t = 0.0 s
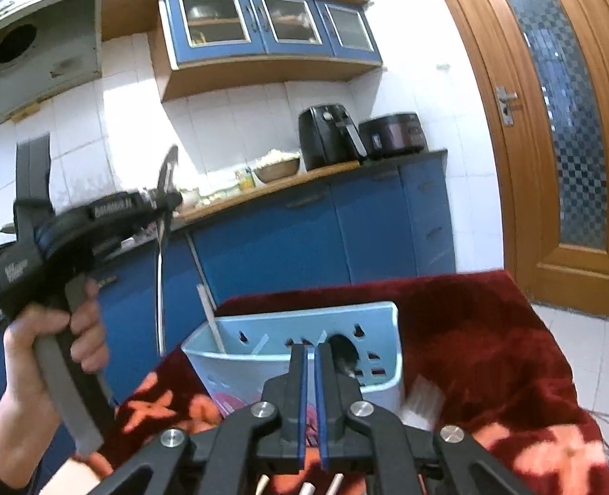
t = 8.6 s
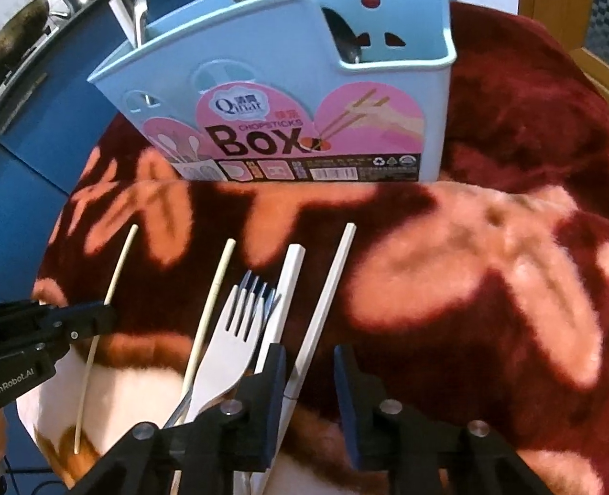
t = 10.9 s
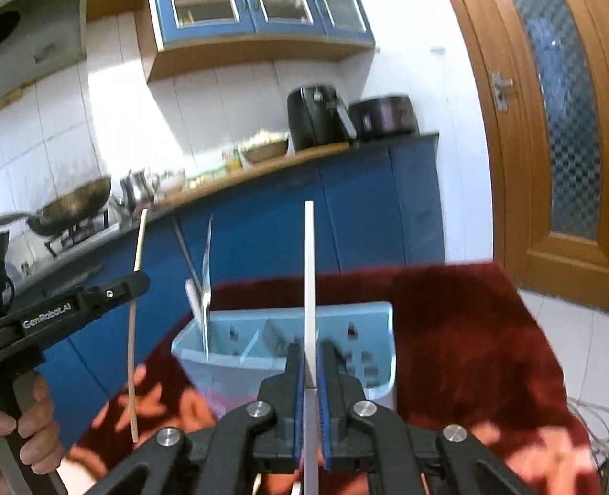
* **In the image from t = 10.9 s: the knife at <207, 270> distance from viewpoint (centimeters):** 29.8
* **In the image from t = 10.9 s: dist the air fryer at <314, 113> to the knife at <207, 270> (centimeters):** 98.7
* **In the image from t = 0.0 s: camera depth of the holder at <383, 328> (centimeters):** 23.0
